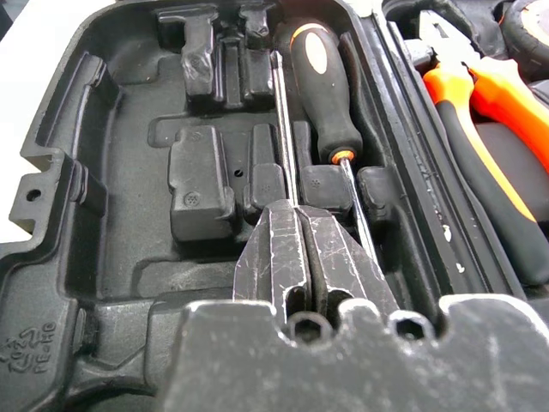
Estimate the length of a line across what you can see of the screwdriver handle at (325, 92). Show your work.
Real span ≈ 2.1 cm
Endpoints: (301, 99), (347, 87)
Span in pixels = √((347 − 301)² + (99 − 87)²) = 48 px
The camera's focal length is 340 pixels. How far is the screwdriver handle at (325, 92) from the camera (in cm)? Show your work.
Distance = focal length × real span / span in pixels = 340 × 2.1 / 48 = 14.9 cm
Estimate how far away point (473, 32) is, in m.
0.169
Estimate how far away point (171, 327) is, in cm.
9.7
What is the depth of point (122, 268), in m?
0.122
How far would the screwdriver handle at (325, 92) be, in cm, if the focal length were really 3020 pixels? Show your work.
Distance = focal length × real span / span in pixels = 3020 × 2.1 / 48 = 132.1 cm
